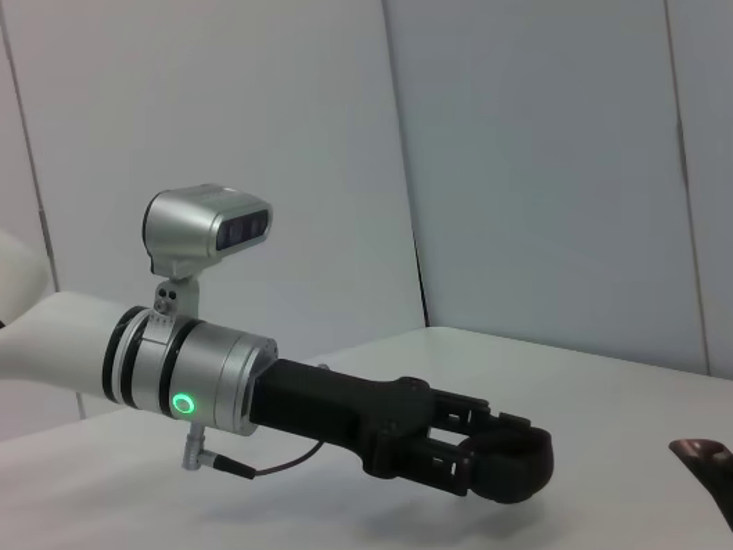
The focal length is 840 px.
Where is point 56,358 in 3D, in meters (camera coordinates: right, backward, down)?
(-0.173, -0.470, 0.046)

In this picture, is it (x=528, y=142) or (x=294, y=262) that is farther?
(x=294, y=262)

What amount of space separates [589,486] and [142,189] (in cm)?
54.0

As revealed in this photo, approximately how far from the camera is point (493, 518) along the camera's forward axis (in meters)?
0.482

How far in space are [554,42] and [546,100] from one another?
53mm

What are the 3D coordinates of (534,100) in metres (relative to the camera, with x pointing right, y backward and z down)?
(0.158, -0.789, -0.165)

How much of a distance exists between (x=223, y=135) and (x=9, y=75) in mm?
212

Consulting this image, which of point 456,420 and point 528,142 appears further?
point 528,142

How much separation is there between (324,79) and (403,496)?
0.549 m

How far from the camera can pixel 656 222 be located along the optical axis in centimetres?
69.8

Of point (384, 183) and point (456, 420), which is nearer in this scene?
point (456, 420)

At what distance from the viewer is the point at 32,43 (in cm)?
78.6

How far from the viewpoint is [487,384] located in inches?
29.40

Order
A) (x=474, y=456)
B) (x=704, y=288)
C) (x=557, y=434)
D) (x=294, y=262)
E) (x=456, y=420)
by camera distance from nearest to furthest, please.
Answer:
(x=474, y=456), (x=456, y=420), (x=557, y=434), (x=704, y=288), (x=294, y=262)

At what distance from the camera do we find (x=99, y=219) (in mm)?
829

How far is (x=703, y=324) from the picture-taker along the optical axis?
2.233 feet

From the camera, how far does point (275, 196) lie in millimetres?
921

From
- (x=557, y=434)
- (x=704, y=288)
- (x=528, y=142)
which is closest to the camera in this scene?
(x=557, y=434)

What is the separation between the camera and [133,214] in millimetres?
846

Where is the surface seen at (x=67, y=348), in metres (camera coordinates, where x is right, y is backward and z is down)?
(-0.166, -0.468, 0.041)

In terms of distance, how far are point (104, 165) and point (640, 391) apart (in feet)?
1.768

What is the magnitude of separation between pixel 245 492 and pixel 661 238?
39.0 cm

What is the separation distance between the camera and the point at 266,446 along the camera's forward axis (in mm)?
664
